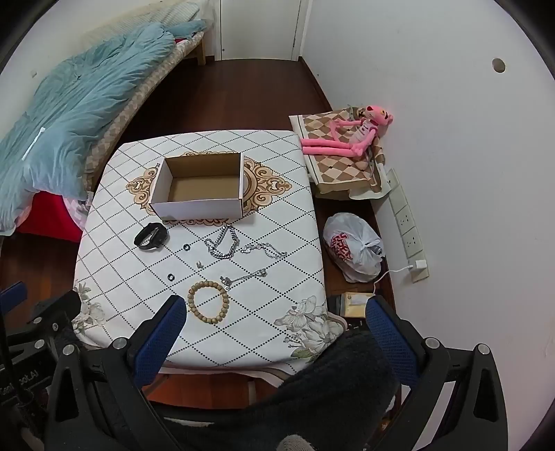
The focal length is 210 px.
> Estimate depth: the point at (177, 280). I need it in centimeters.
About 36.3cm from the camera.
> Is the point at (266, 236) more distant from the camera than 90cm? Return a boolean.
False
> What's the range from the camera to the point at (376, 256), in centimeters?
Roughly 73.7cm.
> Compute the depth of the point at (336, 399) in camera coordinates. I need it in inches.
Close to 8.2in.
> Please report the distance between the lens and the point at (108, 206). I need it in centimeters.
40.9cm or so.
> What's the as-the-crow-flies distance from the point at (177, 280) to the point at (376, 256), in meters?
It's about 0.673m.
